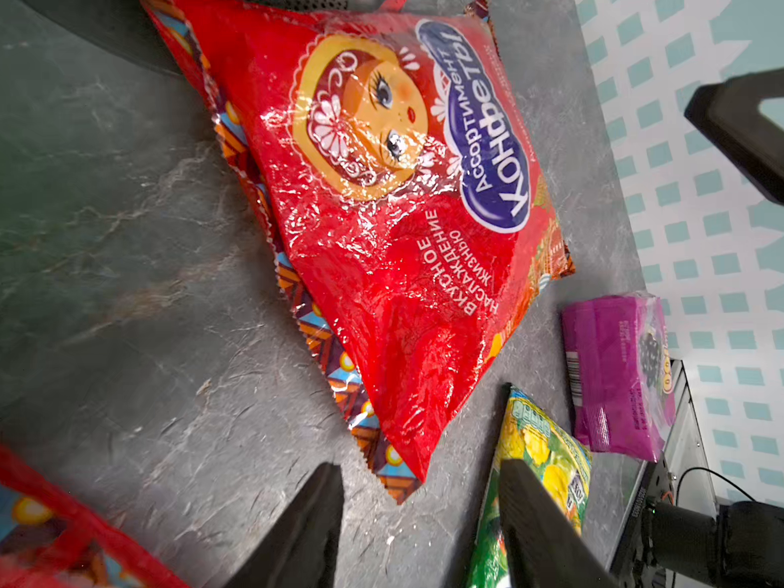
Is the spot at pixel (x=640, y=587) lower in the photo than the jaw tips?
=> Yes.
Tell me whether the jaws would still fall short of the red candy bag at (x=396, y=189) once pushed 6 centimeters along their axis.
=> Yes
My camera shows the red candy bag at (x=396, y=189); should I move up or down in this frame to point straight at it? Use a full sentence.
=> In my own camera frame, to point at the red candy bag at (x=396, y=189) I have to go up.
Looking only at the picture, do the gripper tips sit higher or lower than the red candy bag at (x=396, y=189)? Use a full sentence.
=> In the picture, the gripper tips appear lower than the red candy bag at (x=396, y=189).
